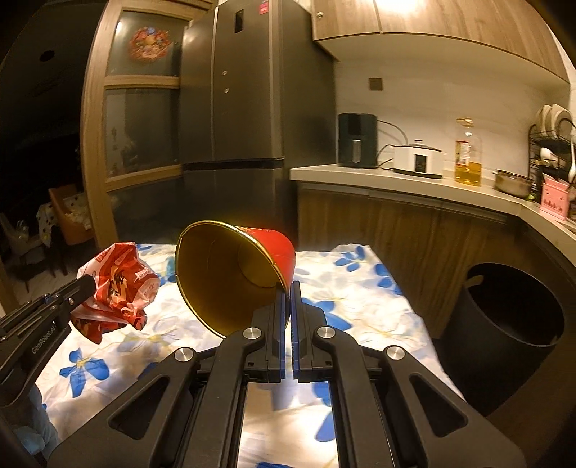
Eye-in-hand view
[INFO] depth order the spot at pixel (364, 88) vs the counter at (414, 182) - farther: The spot at pixel (364, 88)
